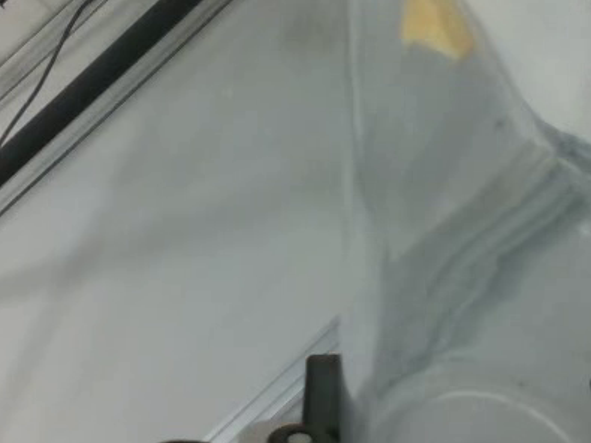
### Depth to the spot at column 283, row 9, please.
Around 2.05m.

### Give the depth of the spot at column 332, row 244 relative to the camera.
Around 1.25m.

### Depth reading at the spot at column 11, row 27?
Around 3.85m.

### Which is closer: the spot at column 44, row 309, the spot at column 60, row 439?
The spot at column 60, row 439.

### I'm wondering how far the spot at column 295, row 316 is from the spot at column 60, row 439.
Around 0.45m.

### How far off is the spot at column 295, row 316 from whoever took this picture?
Around 1.19m.

